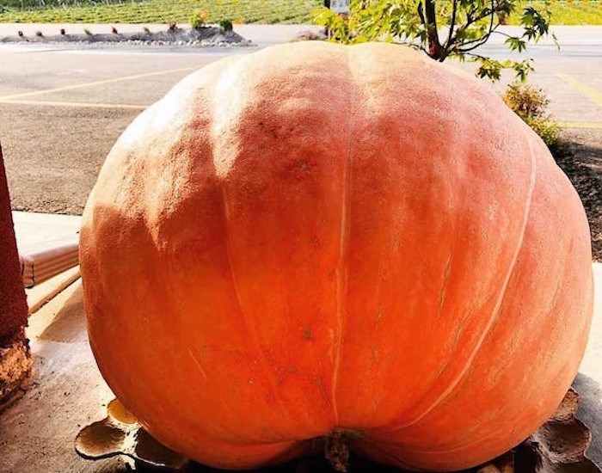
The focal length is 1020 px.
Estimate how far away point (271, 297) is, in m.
1.671
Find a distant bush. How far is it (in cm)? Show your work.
Position in the image: (535, 113)
Endpoints: (512, 83), (565, 154)
Span in the image = sqrt((565 - 512)^2 + (154 - 83)^2) = 89 px
Physical span: about 38.0 cm
Depth = focal length * physical span / span in the image = 1020 * 38.0 / 89 = 435.5 cm
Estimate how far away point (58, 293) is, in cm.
253.7
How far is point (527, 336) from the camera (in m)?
1.717
